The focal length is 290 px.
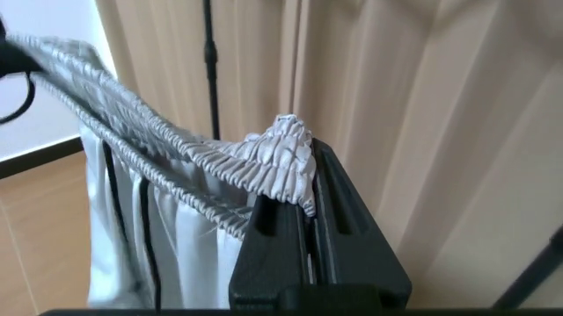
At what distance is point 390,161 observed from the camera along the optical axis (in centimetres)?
67.2

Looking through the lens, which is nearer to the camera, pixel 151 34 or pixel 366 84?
pixel 366 84

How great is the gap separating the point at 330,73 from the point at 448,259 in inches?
22.03

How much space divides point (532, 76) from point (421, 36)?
18.4 cm

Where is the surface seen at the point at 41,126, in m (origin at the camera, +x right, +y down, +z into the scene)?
(-1.309, -0.180, 1.551)

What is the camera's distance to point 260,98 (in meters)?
0.776

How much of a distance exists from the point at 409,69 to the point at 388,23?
100 mm

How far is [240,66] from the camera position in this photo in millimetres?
835

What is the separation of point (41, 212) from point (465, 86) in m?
1.684

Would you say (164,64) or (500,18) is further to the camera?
(164,64)

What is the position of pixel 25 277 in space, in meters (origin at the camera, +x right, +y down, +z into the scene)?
(-0.944, 0.441, 1.050)

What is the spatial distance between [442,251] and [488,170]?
0.880 feet

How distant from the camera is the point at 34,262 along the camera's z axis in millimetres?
1100

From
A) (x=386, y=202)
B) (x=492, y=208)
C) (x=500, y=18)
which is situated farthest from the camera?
(x=386, y=202)

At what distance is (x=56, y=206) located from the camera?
4.369 ft

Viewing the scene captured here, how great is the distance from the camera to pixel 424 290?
2.746 ft

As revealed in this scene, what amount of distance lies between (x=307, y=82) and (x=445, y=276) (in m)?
0.638

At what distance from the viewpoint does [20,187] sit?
56.38 inches

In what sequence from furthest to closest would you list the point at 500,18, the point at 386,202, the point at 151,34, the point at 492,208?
the point at 151,34 > the point at 386,202 > the point at 492,208 > the point at 500,18

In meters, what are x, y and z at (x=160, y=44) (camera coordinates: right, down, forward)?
(-0.412, -0.399, 0.981)

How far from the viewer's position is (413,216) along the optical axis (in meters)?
0.734

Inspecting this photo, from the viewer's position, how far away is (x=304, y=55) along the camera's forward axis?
2.300 feet

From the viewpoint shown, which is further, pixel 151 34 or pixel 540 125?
pixel 151 34
